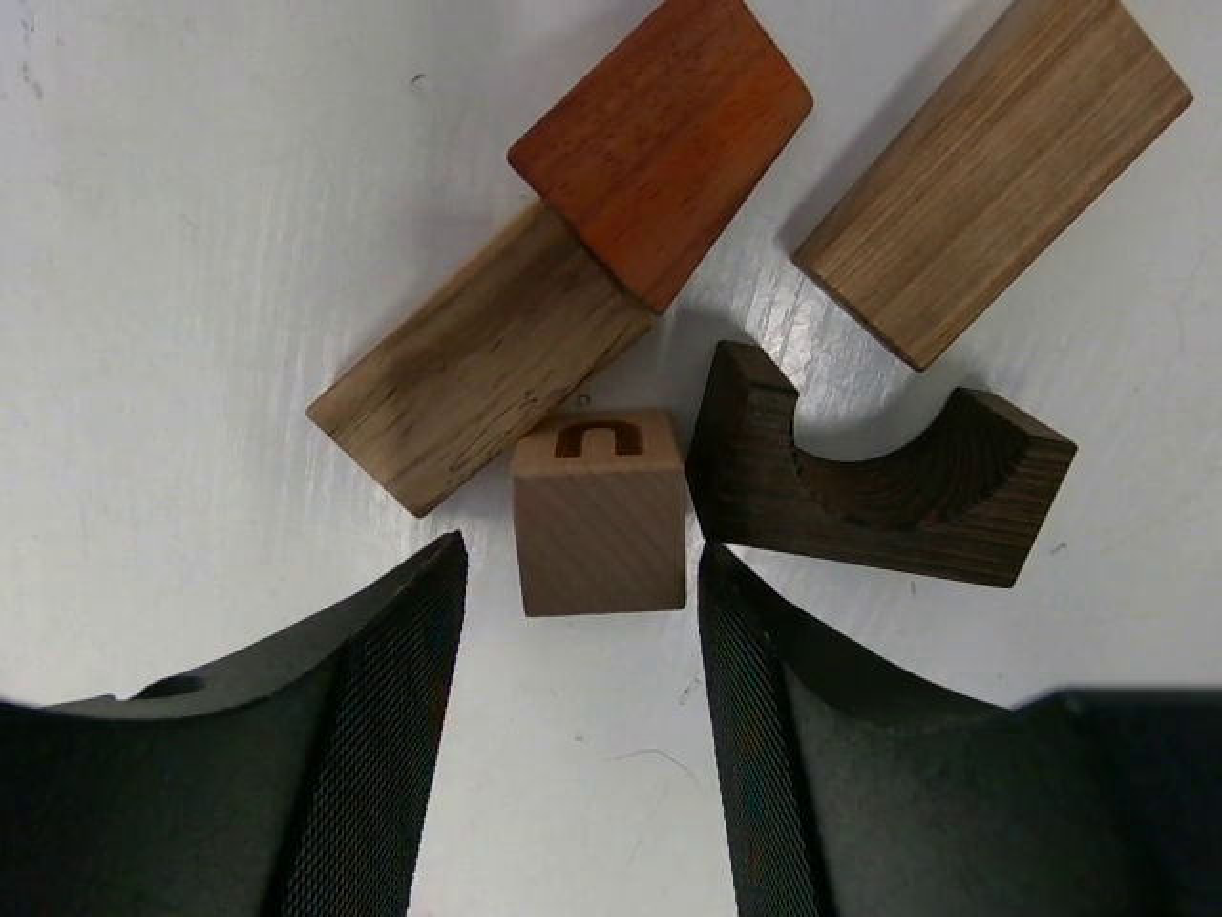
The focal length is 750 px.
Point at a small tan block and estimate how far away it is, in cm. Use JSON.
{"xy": [600, 486], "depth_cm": 12.6}
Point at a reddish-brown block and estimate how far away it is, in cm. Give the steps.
Pixel: (652, 153)
Edges: (603, 62), (740, 203)
Size in pixels = √((740 - 603)² + (203 - 62)²) = 197 px
Real size ≈ 2.8 cm
Distance from the camera = focal length · real size / size in pixels = 750 · 2.8 / 197 = 10.7 cm
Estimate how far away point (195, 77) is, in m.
0.12
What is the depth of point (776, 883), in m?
0.08
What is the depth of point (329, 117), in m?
0.13
